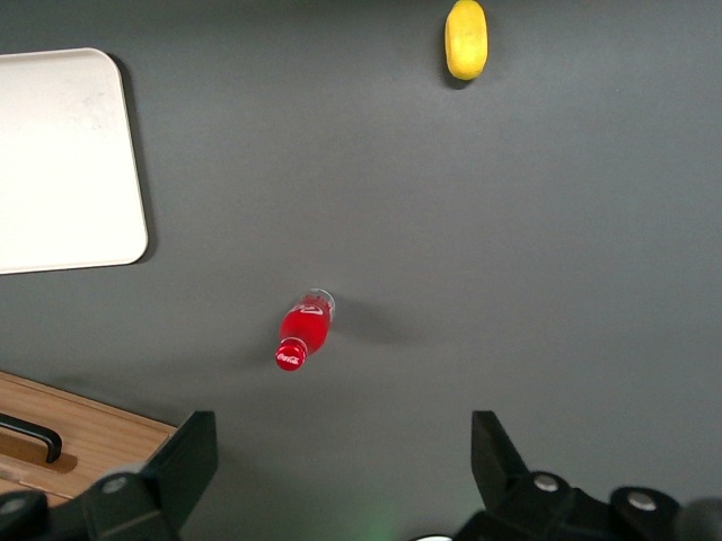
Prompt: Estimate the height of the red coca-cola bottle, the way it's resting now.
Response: In this pose, the height of the red coca-cola bottle is 17.6 cm.

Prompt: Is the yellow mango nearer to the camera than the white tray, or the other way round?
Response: Between the white tray and the yellow mango, the one more in the foreground is the yellow mango.

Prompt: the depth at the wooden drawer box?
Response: The wooden drawer box appears at a camera distance of 56.1 cm.

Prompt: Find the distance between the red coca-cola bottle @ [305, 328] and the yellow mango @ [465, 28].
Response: Measured point to point, the red coca-cola bottle @ [305, 328] and the yellow mango @ [465, 28] are 38.3 cm apart.

